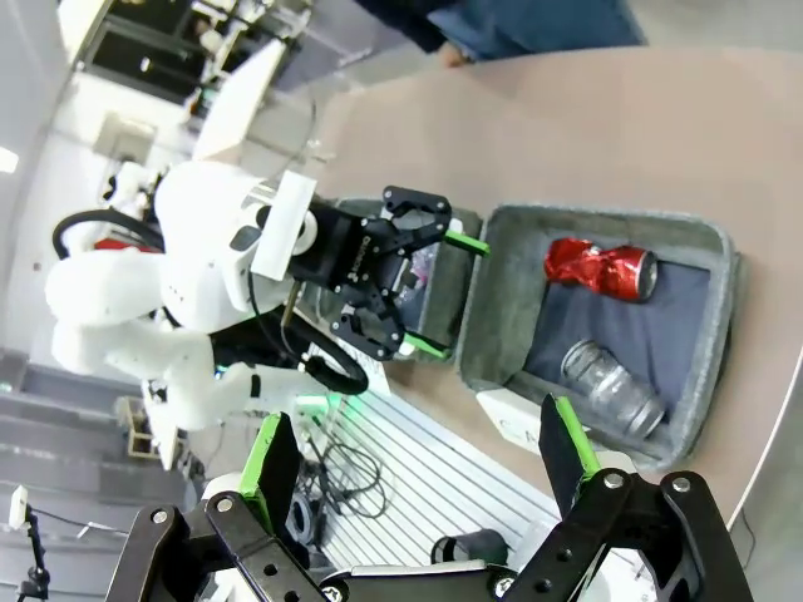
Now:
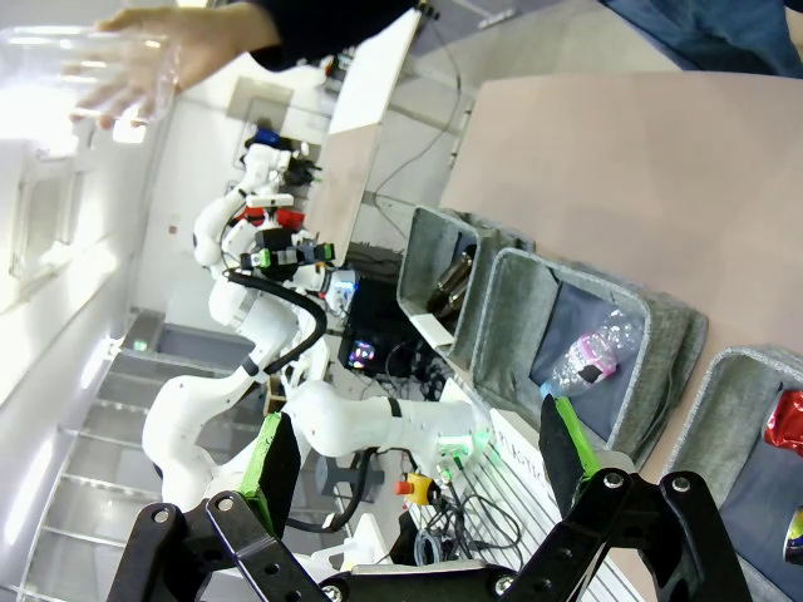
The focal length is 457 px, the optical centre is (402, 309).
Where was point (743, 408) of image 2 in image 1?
[526, 265]
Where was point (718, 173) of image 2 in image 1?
[501, 124]
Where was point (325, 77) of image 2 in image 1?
[189, 115]
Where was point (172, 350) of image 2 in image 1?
[37, 391]
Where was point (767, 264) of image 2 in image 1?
[537, 173]
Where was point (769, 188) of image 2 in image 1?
[538, 125]
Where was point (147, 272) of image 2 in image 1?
[12, 311]
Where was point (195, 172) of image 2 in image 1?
[60, 207]
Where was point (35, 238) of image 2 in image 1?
out of view
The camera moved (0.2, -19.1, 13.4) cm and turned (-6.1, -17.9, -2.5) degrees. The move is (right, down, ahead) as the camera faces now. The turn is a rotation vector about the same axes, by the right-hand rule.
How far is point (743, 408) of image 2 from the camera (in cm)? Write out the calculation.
Match in image 1: (526, 265)
Lens distortion: too large to triangulate
Estimated depth ≈ 33.4 cm
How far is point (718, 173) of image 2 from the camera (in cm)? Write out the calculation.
Match in image 1: (501, 124)
Lens distortion: too large to triangulate
Estimated depth ≈ 42.1 cm
